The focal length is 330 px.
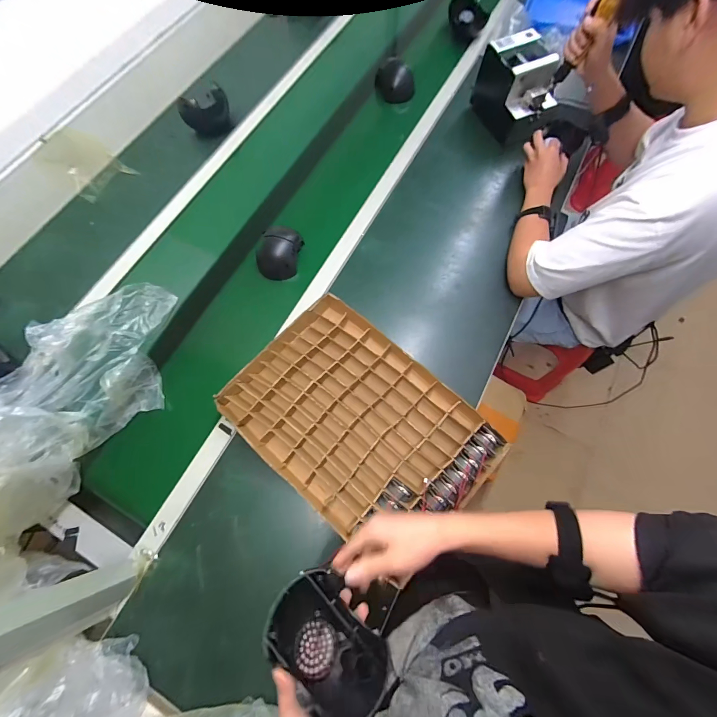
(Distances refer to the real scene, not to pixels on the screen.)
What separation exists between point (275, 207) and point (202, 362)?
0.442 meters

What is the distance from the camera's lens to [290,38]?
1.206 m

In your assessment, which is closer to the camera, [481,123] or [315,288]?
[315,288]

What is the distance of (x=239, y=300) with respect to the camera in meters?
0.805

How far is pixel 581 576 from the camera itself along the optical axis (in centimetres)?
31.2

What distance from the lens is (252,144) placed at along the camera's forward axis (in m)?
0.943

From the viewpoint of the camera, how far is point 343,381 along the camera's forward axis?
653mm

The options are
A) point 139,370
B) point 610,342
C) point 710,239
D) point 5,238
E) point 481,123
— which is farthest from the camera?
point 481,123

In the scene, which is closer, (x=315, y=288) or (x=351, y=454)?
(x=351, y=454)

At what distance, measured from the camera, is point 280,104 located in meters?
0.982

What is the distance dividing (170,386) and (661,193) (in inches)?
36.65

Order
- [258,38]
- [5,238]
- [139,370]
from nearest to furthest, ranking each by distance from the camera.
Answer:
1. [5,238]
2. [139,370]
3. [258,38]

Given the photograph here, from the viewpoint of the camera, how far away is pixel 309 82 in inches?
40.18

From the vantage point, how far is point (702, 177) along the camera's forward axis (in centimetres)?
47.1

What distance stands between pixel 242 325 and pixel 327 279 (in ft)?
0.811

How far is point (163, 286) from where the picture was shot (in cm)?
78.3

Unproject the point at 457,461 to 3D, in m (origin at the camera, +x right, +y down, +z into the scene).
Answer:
(0.174, 0.181, 0.575)

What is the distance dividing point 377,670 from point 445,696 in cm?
12.4

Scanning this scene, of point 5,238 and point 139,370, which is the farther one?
point 139,370

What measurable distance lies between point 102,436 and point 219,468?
0.257 m

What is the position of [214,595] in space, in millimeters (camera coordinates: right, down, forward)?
(-246, 405, 559)

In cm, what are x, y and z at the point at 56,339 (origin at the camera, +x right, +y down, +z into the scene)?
(-60.5, -3.8, 65.6)

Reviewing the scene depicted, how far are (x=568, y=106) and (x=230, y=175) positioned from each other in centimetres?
89.2
